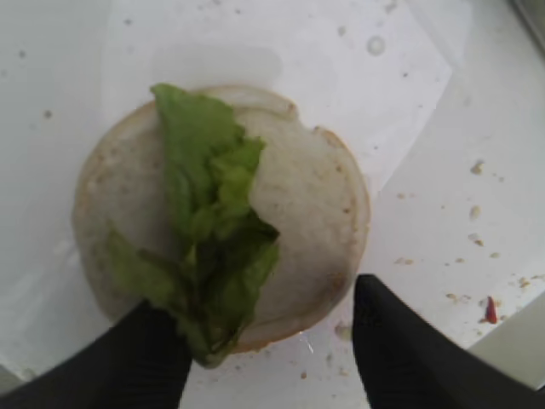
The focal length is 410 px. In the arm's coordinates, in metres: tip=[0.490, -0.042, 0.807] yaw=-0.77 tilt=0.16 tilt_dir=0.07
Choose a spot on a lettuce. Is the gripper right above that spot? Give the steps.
Lettuce: at (209, 234)
Spot straight below the gripper: (268, 278)
Error right in the picture ~ -0.017 m
Error up in the picture ~ 0.024 m
Picture right, in the arm's axes = (cos(yaw), sin(yaw)) = (cos(-0.77), sin(-0.77)) = (0.718, -0.696)
Picture up, in the arm's axes = (-sin(yaw), cos(yaw)) = (0.696, 0.718)
Move = error right * picture right + error up * picture up = -0.017 * (0.718, -0.696) + 0.024 * (0.696, 0.718) = (0.004, 0.029) m
Target = tip + move = (0.490, -0.042) + (0.004, 0.029) = (0.494, -0.013) m
Length of the move = sqrt(0.004**2 + 0.029**2) = 0.029 m
Lined up (within 0.02 m)? 0.029 >= 0.02, so no
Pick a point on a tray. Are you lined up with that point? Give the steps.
Tray: at (408, 111)
Spot straight below the gripper: (268, 278)
Error right in the picture ~ 0.048 m
Error up in the picture ~ 0.054 m
Picture right, in the arm's axes = (cos(yaw), sin(yaw)) = (cos(-0.77), sin(-0.77)) = (0.718, -0.696)
Picture up, in the arm's axes = (-sin(yaw), cos(yaw)) = (0.696, 0.718)
Move = error right * picture right + error up * picture up = 0.048 * (0.718, -0.696) + 0.054 * (0.696, 0.718) = (0.072, 0.005) m
Target = tip + move = (0.490, -0.042) + (0.072, 0.005) = (0.562, -0.037) m
Length of the move = sqrt(0.072**2 + 0.005**2) = 0.072 m
Lined up (within 0.02 m)? 0.072 >= 0.02, so no
